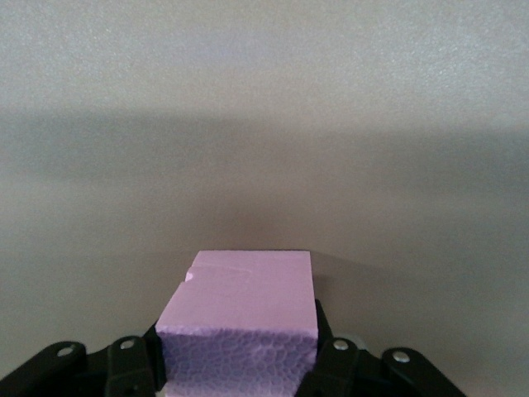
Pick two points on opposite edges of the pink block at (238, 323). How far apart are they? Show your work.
Physical size: about 5.7 cm
Edges: (157, 323), (316, 323)
Apparent size = 316 - 157 = 159 px
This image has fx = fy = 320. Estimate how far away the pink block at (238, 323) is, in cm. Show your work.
Distance from the camera = focal length * physical size / apparent size = 320 * 5.7 / 159 = 11.5 cm
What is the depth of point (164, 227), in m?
0.165
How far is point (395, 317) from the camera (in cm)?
17.7
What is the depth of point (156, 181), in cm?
15.8
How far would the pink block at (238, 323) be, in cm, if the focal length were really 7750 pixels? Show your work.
Distance from the camera = focal length * physical size / apparent size = 7750 * 5.7 / 159 = 277.8 cm
